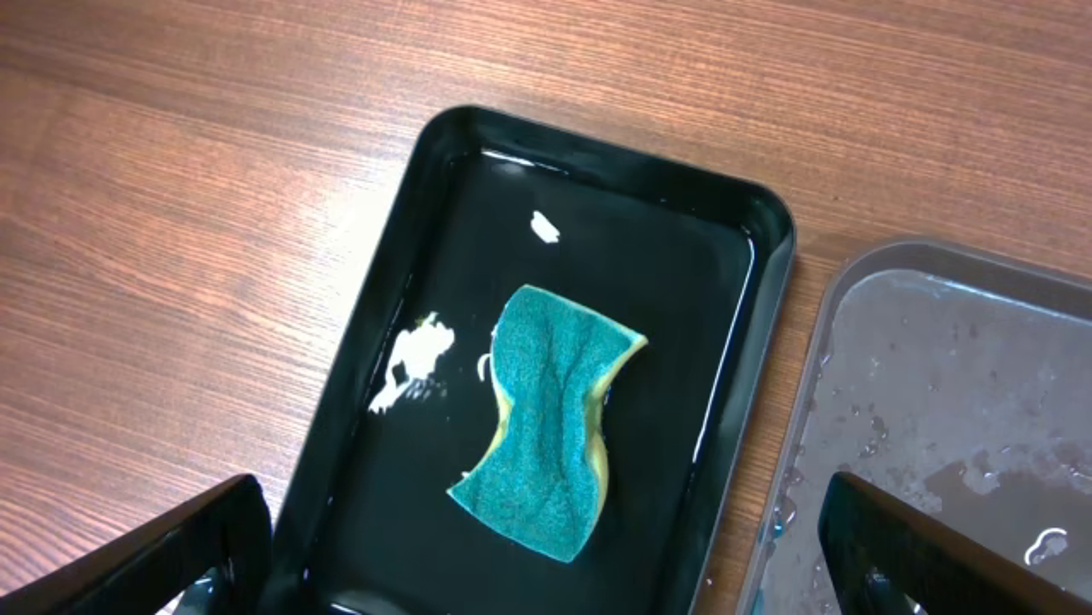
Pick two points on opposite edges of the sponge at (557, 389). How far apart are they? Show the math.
Physical span ≈ 11.1 cm
Edge pixels: (514, 540), (581, 307)
Span in the image = √((581 - 514)² + (540 - 307)²) = 242 px
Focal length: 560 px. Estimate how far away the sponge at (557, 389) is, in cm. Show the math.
Distance = focal length · physical span / span in the image = 560 · 11.1 / 242 = 25.7 cm
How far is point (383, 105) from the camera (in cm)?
32.5
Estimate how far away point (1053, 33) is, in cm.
29.7
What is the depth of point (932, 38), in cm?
30.3
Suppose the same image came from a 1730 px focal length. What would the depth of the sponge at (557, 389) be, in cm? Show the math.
Distance = focal length · physical span / span in the image = 1730 · 11.1 / 242 = 79.4 cm
